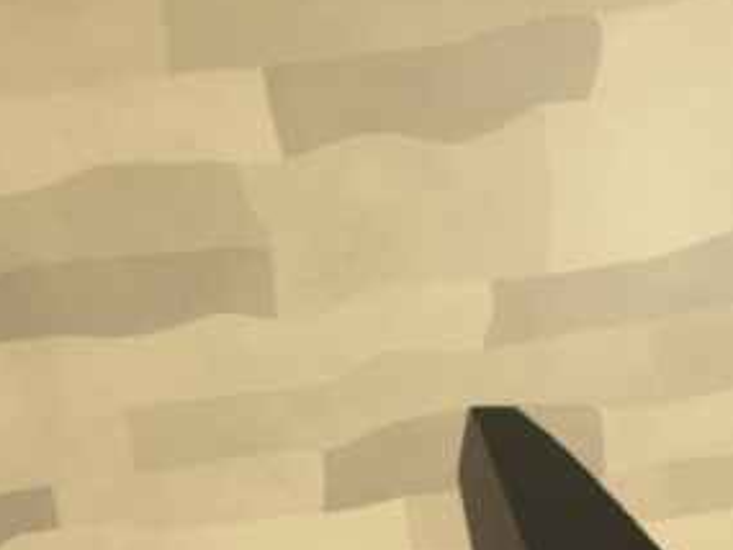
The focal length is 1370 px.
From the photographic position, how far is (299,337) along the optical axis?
17.85 inches

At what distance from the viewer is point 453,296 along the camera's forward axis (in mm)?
453

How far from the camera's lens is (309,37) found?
407mm

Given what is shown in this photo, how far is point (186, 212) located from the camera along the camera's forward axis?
16.85 inches

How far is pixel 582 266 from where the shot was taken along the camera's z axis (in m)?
0.45

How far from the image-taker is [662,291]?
0.46 m

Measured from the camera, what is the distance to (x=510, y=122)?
16.82 inches
